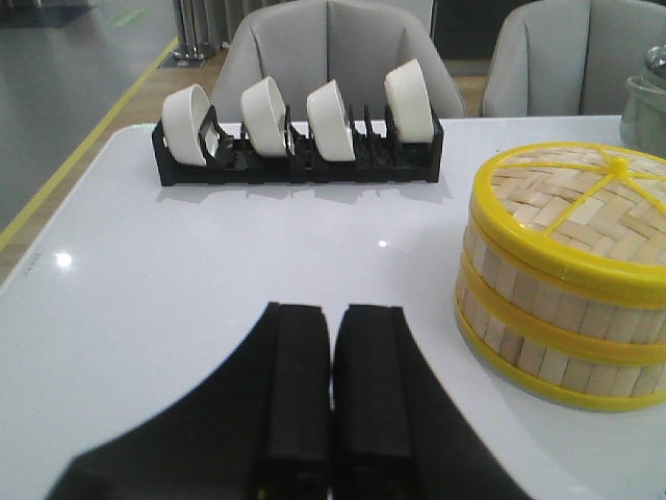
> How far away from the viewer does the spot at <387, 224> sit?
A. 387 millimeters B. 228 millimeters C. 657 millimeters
C
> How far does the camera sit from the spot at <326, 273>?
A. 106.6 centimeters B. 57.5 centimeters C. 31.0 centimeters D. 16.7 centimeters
B
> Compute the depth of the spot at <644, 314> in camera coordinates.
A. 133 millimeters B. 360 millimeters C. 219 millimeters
B
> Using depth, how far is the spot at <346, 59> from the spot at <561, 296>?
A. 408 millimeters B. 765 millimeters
B
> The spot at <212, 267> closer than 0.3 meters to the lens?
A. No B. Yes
A
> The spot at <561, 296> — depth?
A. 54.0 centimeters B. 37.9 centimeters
B
